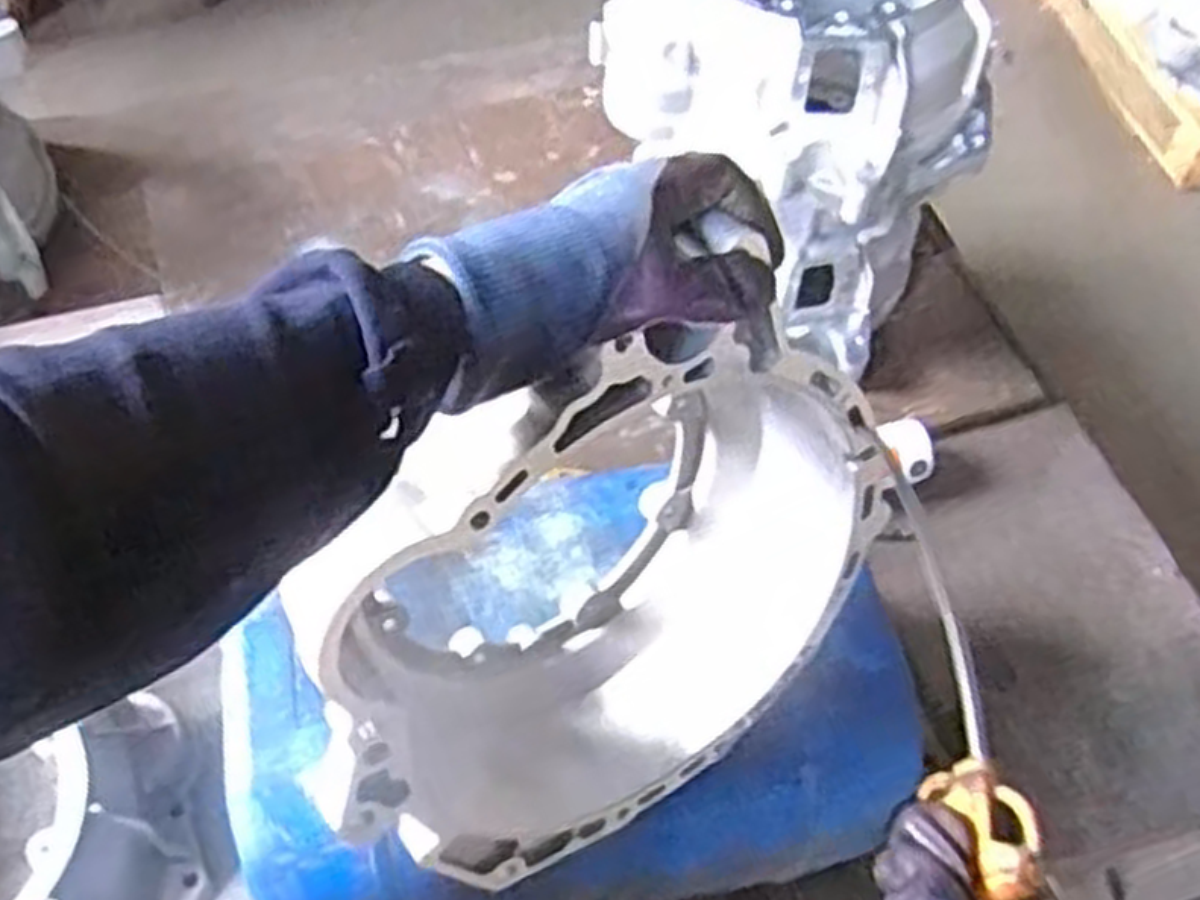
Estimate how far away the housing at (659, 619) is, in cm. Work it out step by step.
Opposite edges: (334, 830), (815, 353)
Physical span ≈ 36.5 cm
Span in pixels = √((815 − 334)² + (830 − 353)²) = 677 px
Focal length ≈ 1190 px
Distance from the camera = focal length × physical span / span in pixels = 1190 × 36.5 / 677 = 64.2 cm
